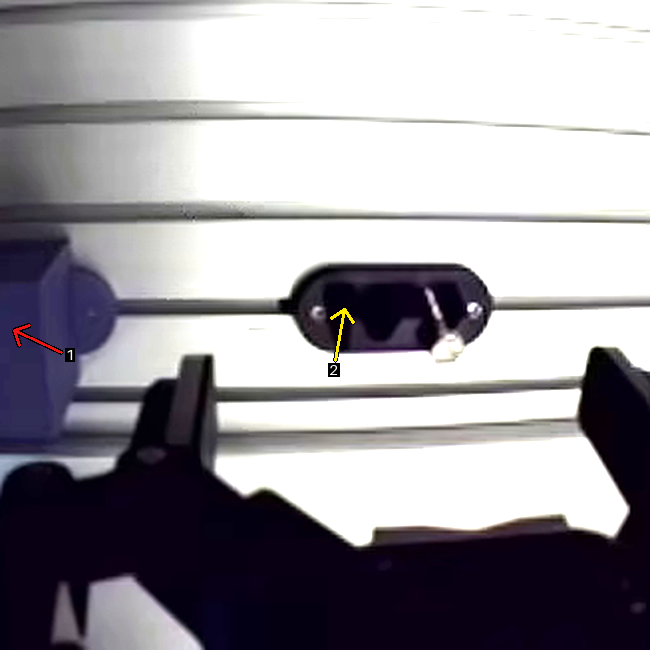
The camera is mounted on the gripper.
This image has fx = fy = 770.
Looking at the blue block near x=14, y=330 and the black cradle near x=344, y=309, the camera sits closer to the blue block.
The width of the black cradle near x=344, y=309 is 4.3 cm.
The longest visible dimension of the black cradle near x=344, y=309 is 10.8 cm.
